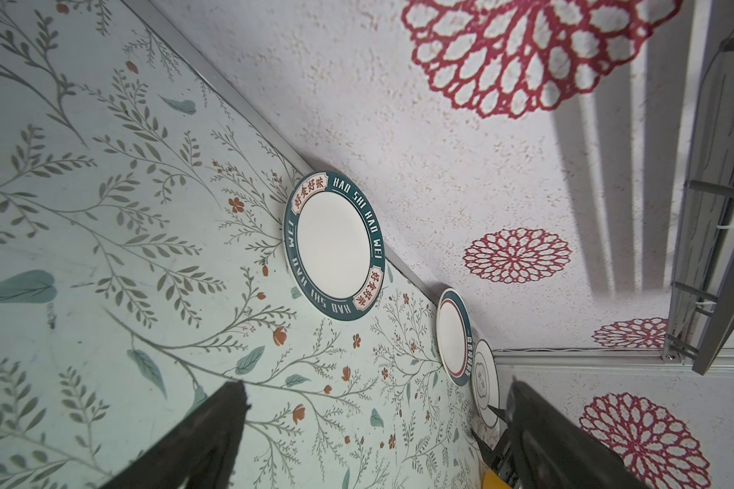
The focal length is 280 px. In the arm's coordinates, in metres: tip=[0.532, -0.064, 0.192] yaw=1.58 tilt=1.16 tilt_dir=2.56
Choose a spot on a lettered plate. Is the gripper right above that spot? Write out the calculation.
Lettered plate: at (330, 228)
Going straight down, the gripper lands at: (165, 381)
Error right in the picture ≈ 0.147 m
Error up in the picture ≈ 0.166 m
Picture right, in the arm's axes = (cos(yaw), sin(yaw)) = (cos(1.58), sin(1.58)) = (-0.009, 1.000)
Picture up, in the arm's axes = (-sin(yaw), cos(yaw)) = (-1.000, -0.009)
Move = error right × picture right + error up × picture up = 0.147 × (-0.009, 1.000) + 0.166 × (-1.000, -0.009) = (-0.167, 0.146) m
Goal = tip + move = (0.532, -0.064) + (-0.167, 0.146) = (0.365, 0.082) m
Distance to move = √((-0.167)² + 0.146²) = 0.222 m
Lined up (within 0.02 m)? 0.222 ≥ 0.02, so no
